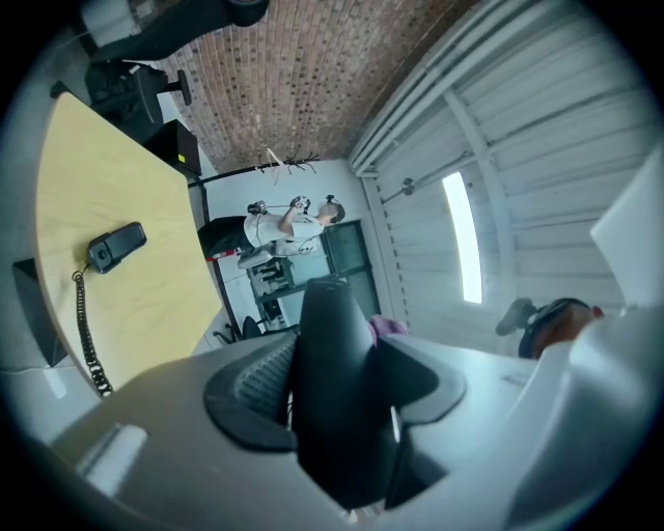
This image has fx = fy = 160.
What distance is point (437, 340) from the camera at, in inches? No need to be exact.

81 in.

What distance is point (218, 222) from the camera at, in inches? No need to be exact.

47 in.

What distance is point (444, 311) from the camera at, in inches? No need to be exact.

74 in.

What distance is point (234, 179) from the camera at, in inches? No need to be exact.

82 in.

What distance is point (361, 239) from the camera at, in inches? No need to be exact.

119 in.

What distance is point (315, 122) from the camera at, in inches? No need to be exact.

61 in.

